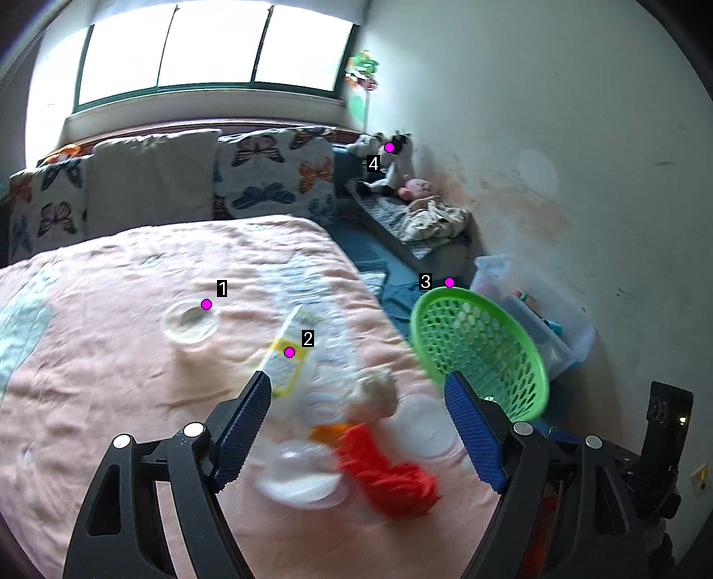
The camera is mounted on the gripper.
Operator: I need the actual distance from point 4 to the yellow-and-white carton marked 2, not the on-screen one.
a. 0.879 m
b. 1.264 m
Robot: b
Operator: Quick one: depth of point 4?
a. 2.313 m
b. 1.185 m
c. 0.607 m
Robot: b
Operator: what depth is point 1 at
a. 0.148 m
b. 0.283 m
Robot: b
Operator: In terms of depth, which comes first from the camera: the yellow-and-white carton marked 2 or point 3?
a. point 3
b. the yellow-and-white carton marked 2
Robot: b
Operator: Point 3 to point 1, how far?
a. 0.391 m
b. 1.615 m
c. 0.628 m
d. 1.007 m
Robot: d
